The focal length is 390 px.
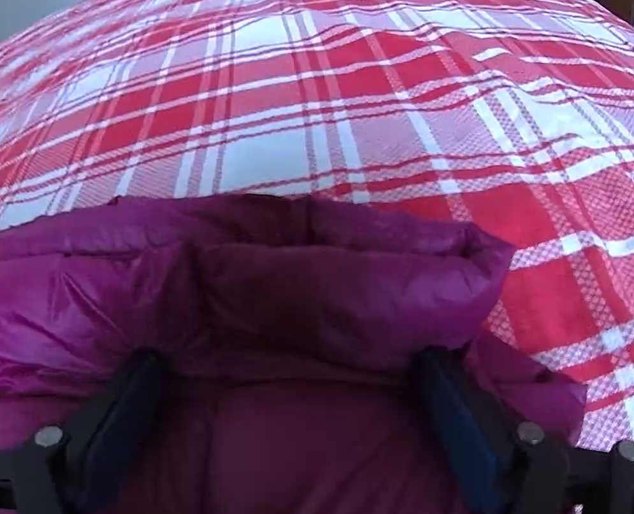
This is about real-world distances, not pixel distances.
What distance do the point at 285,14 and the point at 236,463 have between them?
39.6cm

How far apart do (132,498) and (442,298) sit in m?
0.113

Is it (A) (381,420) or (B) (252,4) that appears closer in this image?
(A) (381,420)

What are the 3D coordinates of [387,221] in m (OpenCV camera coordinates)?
(0.023, -0.012, 0.127)

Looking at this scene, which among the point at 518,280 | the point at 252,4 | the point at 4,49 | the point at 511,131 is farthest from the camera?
the point at 4,49

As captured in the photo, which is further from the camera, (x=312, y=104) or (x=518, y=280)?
(x=312, y=104)

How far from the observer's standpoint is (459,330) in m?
0.112

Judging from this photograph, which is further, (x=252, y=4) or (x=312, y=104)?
(x=252, y=4)

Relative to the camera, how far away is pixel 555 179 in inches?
6.43

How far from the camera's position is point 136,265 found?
11.8 cm

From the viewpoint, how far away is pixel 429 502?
0.306ft

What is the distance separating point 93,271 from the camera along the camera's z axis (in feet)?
0.381

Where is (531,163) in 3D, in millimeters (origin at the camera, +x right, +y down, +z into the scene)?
(109, -47, 173)

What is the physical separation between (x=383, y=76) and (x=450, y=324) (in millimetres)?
193

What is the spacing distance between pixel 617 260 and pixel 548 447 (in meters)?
0.108

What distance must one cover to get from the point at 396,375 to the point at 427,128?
0.464ft

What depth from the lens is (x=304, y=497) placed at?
97mm

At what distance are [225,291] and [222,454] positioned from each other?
0.051 m

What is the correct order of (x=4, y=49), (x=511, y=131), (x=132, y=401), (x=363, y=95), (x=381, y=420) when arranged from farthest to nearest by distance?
(x=4, y=49)
(x=363, y=95)
(x=511, y=131)
(x=381, y=420)
(x=132, y=401)

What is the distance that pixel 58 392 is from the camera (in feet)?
0.369

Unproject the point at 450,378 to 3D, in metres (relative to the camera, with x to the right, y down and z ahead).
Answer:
(0.036, 0.032, 0.096)

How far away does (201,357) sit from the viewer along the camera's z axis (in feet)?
0.390

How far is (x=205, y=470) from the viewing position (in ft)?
0.335
